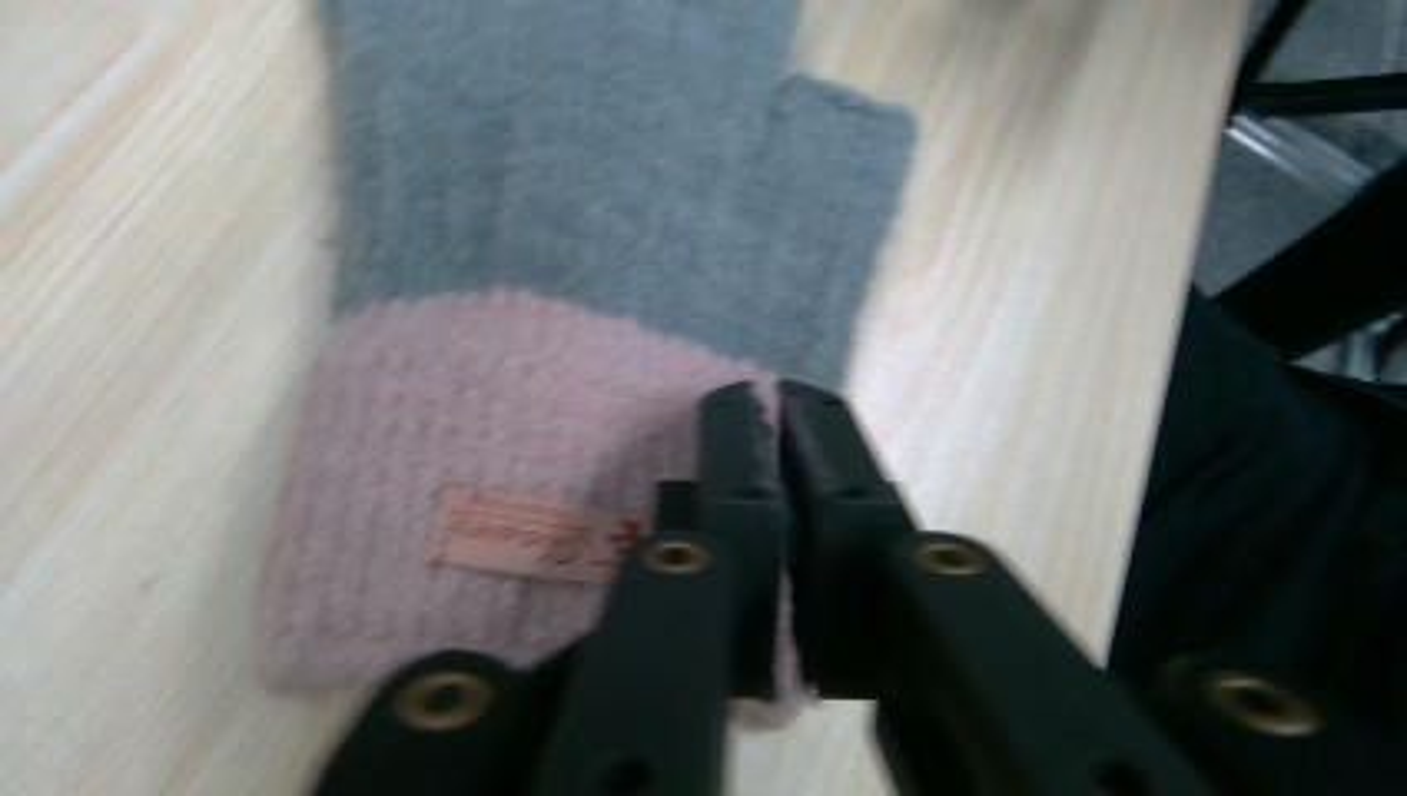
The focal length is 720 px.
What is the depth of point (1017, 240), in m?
0.175
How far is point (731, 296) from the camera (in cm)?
14.2
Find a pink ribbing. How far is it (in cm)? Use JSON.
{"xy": [532, 482], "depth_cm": 11.3}
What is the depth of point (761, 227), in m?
0.149
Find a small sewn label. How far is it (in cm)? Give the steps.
Location: (512, 535)
Endpoints: (528, 574), (539, 499)
Size in pixels = sqrt((539 - 528)^2 + (574 - 499)^2) = 76 px
Real size: about 1.1 cm
Distance = focal length * real size / size in pixels = 720 * 1.1 / 76 = 10.4 cm
